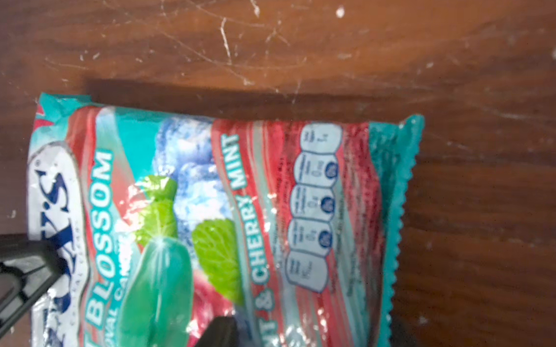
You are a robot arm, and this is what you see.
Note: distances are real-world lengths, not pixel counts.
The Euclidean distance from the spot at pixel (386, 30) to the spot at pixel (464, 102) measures 3 centimeters.
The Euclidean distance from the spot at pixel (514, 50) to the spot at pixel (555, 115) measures 2 centimeters.
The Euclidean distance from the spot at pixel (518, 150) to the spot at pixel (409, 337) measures 5 centimeters.
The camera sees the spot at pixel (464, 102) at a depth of 9 centimeters.
